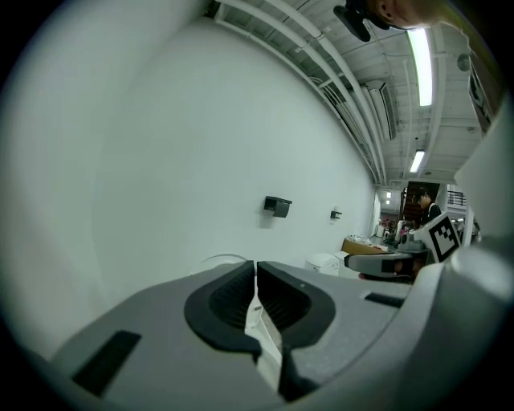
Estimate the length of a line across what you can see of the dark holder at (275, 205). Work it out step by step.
True span ≈ 17.9 cm
Edges: (264, 204), (288, 210)
Span in the image = √((288 − 264)² + (210 − 204)²) = 25 px
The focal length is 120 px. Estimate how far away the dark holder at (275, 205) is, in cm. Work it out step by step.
Depth = focal length × true span / span in the image = 120 × 17.9 / 25 = 85.9 cm
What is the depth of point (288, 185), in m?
0.99
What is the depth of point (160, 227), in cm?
53.2
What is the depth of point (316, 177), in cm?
121.5
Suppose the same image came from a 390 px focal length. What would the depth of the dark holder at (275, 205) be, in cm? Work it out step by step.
Depth = focal length × true span / span in the image = 390 × 17.9 / 25 = 279.2 cm
